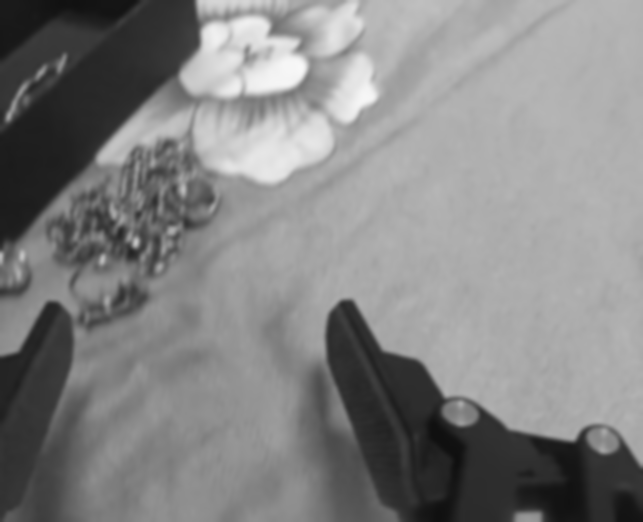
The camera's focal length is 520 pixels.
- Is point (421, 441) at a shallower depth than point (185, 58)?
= yes
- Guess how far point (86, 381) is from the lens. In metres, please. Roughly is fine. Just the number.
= 0.14
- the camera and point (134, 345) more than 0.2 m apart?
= no
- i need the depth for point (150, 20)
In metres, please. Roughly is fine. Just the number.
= 0.18
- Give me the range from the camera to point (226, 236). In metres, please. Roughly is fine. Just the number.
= 0.17
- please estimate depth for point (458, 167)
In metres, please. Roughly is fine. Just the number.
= 0.19
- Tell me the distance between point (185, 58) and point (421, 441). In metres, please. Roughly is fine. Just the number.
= 0.20
